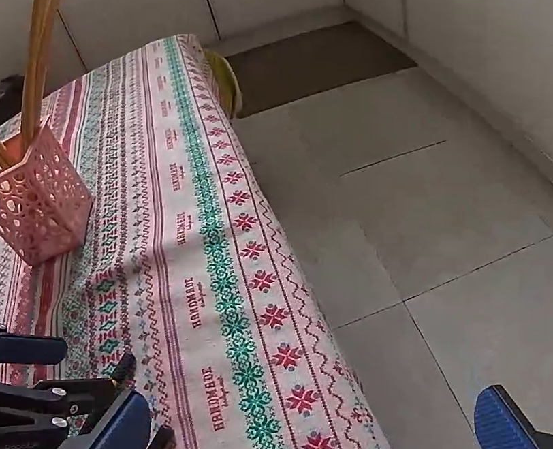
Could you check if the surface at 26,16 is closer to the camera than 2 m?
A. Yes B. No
A
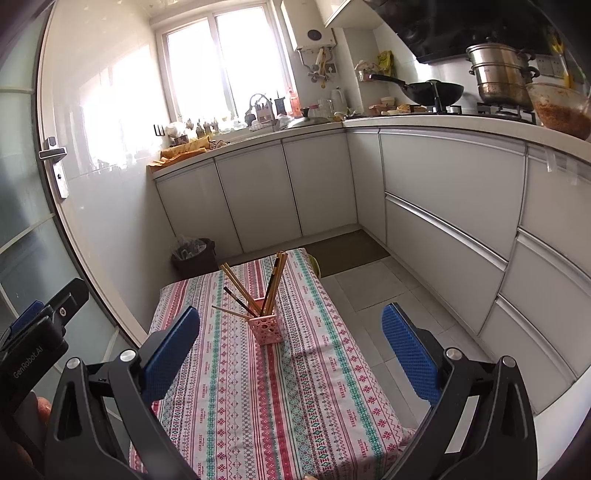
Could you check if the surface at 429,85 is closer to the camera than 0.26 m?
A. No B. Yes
A
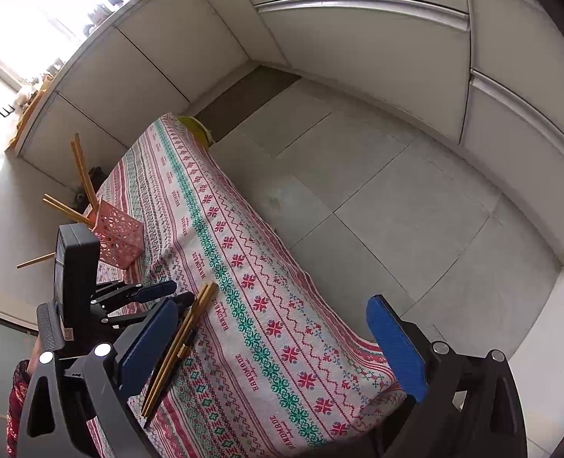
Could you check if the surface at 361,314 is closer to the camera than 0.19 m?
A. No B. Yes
A
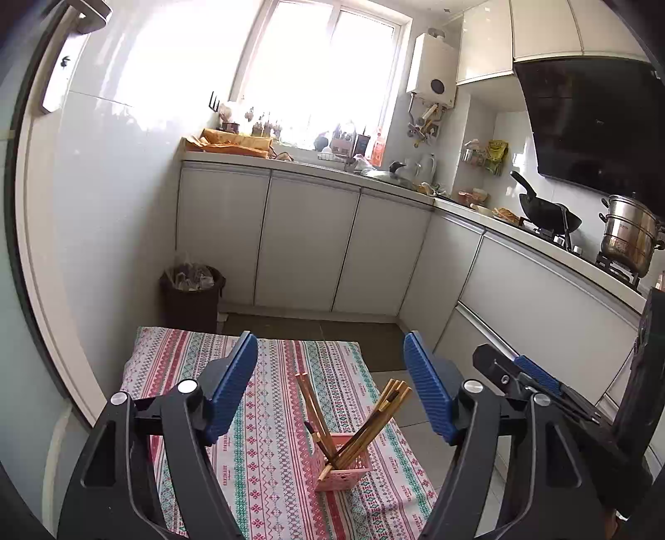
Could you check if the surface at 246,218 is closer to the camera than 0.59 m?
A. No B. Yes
A
